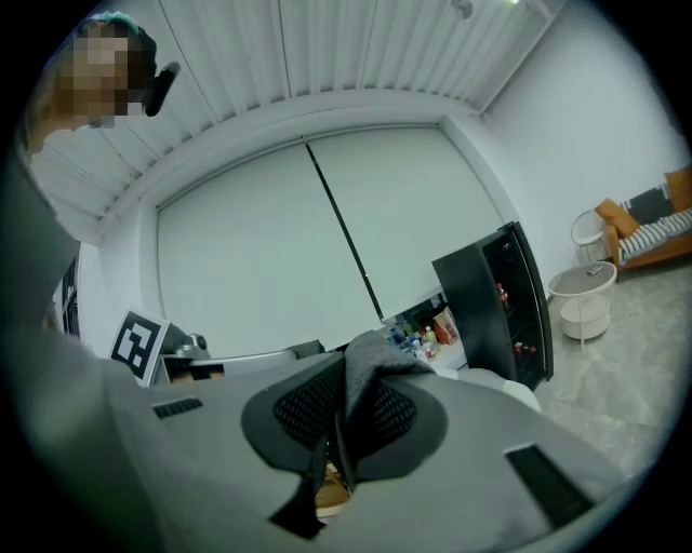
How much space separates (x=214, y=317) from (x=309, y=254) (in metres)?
0.866

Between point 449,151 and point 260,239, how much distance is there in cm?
218.1

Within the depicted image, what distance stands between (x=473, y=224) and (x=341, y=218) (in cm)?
125.3

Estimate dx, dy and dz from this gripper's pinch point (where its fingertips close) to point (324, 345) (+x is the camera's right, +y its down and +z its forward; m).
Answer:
(-0.142, 0.422, 0.940)

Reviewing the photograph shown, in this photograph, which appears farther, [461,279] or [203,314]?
[203,314]

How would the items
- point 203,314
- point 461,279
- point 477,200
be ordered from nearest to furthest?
point 461,279, point 203,314, point 477,200

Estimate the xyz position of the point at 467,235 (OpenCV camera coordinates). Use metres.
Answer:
(1.097, -0.355, 1.268)

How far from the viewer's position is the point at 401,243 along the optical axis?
1196 mm

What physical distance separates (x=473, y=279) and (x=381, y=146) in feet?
4.824

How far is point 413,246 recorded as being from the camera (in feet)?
3.939

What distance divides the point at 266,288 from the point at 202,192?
3.845 feet

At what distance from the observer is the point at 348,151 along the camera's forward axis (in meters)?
1.294

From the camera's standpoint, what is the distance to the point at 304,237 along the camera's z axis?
3.750 feet

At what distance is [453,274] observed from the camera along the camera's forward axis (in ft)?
2.589

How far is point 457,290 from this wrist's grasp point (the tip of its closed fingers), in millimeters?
921

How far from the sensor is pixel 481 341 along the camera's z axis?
2.306 feet

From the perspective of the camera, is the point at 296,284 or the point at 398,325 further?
the point at 398,325

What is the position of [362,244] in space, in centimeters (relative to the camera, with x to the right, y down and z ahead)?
(11.5, -22.0, 116.8)

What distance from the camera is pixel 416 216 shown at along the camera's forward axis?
1.244 metres

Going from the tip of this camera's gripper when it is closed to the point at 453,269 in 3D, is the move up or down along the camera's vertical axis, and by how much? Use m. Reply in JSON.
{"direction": "up", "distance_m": 0.082}

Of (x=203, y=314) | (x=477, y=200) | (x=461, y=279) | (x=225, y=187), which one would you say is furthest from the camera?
(x=477, y=200)

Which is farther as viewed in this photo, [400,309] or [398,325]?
[398,325]

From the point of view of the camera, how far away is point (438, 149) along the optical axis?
1.415 m

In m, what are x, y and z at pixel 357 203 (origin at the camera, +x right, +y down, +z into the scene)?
(0.081, -0.559, 1.214)

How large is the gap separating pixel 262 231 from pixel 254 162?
2.452 feet

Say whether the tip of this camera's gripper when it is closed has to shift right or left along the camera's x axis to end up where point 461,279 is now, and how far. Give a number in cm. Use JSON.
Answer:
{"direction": "right", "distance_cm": 59.6}

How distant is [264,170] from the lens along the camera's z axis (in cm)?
120.3
